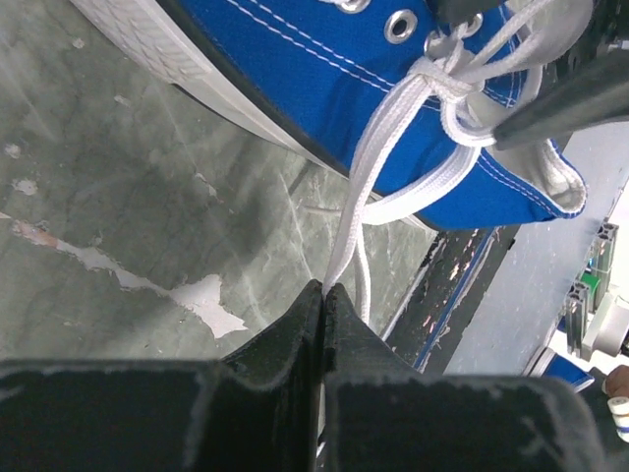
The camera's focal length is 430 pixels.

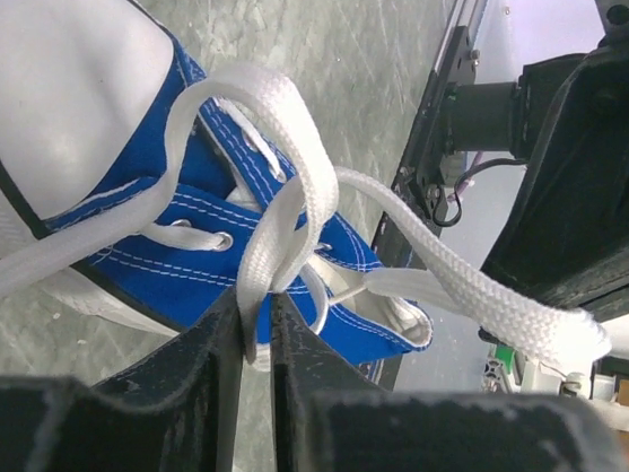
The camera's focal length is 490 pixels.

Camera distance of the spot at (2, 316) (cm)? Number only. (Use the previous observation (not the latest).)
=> 11
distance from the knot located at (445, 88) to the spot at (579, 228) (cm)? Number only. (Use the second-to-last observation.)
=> 56
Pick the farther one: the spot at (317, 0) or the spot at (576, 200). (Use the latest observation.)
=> spot at (317, 0)
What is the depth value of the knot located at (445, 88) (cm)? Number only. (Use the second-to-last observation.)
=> 11
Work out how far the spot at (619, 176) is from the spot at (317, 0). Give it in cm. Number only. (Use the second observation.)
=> 22
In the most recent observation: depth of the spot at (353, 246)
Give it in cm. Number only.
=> 22
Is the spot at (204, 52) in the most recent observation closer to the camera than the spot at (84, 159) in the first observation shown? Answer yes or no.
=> no
